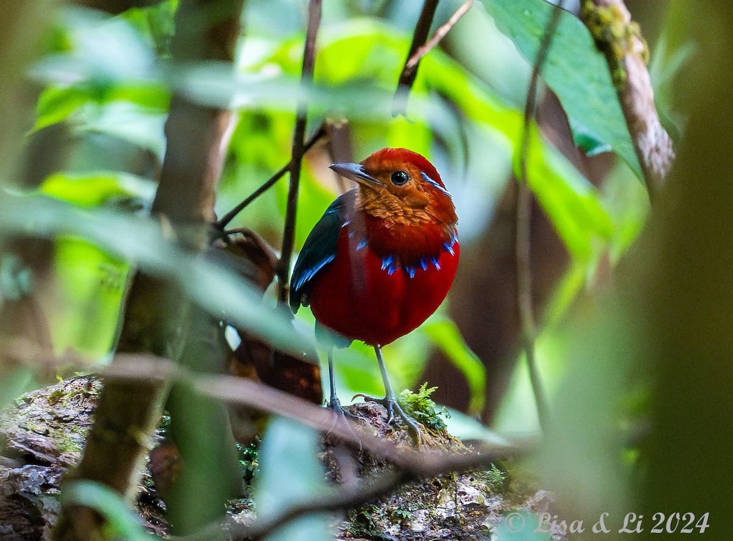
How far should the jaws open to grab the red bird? 3.0 inches
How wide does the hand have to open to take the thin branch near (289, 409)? 0.3 inches
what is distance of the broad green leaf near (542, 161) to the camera 23.7 inches
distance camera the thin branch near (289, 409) 15.6 inches
